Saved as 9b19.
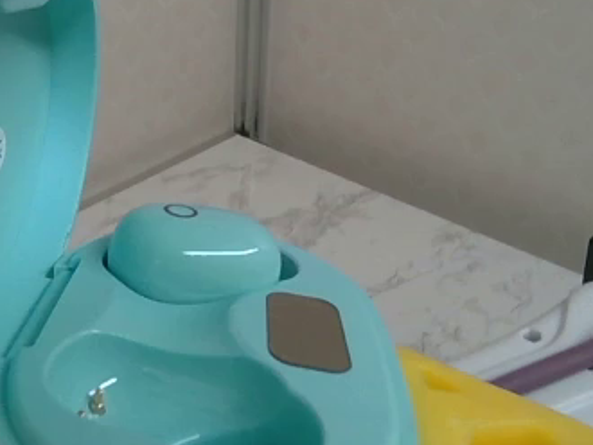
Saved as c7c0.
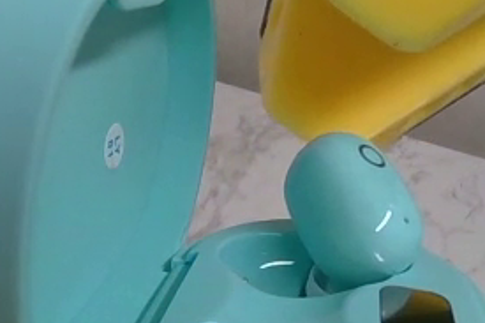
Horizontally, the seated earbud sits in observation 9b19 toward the left.
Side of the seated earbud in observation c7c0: right.
